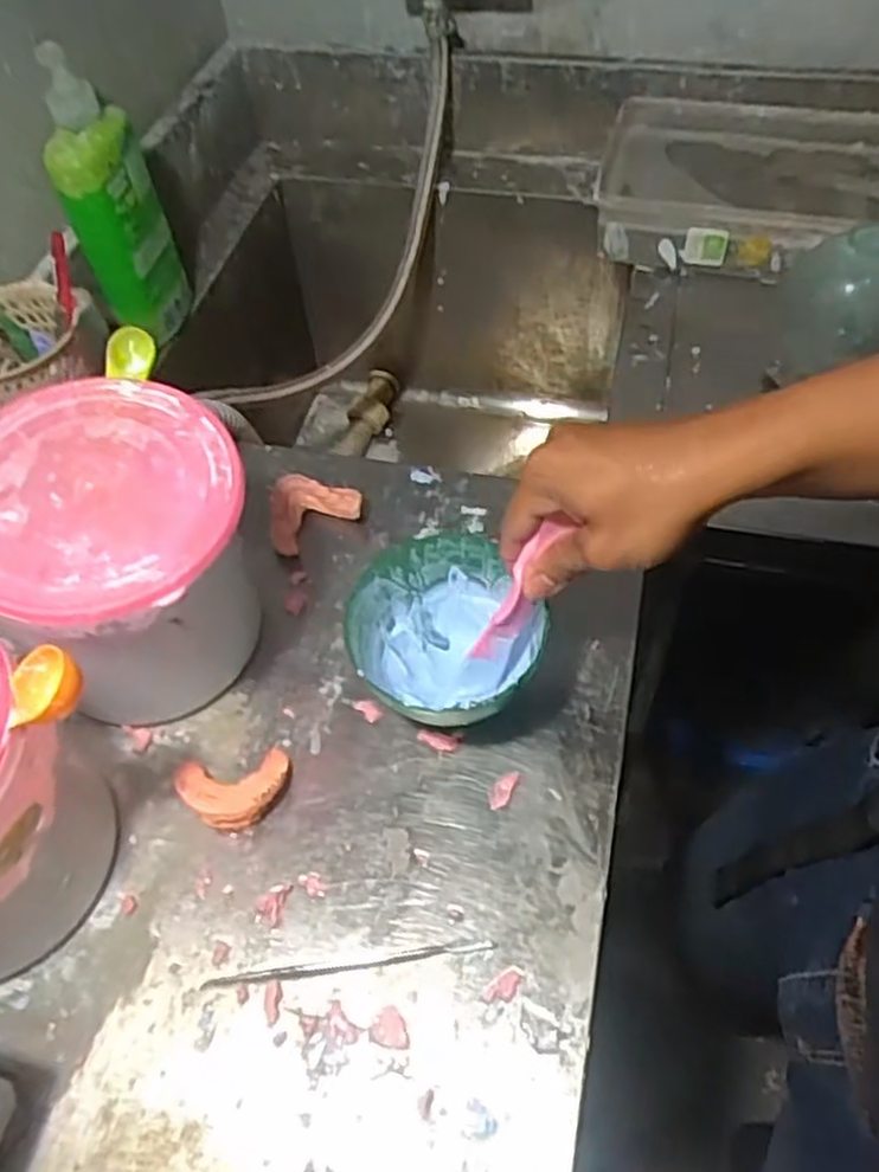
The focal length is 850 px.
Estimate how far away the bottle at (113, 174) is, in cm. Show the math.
Edges: (42, 43), (172, 339)
Actual size parallel to the image plane ≈ 26.9 cm
Size in the image = √((172 - 42)² + (339 - 43)²) = 323 px
Depth = focal length · actual size / size in the image = 850 · 26.9 / 323 = 70.8 cm
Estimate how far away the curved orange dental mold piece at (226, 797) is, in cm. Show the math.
Edges: (176, 793), (291, 773)
Actual size parallel to the image plane ≈ 7.1 cm
Size in the image = √((291 - 176)² + (793 - 773)²) = 117 px
Depth = focal length · actual size / size in the image = 850 · 7.1 / 117 = 51.6 cm
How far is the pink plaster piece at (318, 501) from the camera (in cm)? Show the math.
Edges: (270, 514), (362, 514)
Actual size parallel to the image plane ≈ 7.0 cm
Size in the image = 362 - 270 = 92 px
Depth = focal length · actual size / size in the image = 850 · 7.0 / 92 = 64.7 cm
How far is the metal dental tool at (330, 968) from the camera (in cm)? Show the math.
Edges: (201, 985), (497, 944)
Actual size parallel to the image plane ≈ 16.5 cm
Size in the image = √((497 - 201)² + (985 - 944)²) = 299 px
Depth = focal length · actual size / size in the image = 850 · 16.5 / 299 = 46.9 cm
